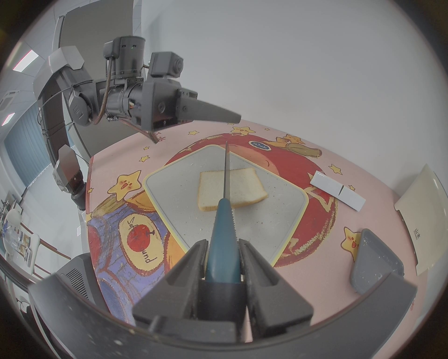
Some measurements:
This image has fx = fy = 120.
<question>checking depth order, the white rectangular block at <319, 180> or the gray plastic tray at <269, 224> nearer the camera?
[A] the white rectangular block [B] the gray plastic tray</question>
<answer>B</answer>
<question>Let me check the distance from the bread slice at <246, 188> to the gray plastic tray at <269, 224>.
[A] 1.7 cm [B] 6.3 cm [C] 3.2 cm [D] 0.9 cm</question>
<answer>B</answer>
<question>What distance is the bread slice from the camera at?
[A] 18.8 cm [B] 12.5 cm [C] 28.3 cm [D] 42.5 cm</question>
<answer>A</answer>
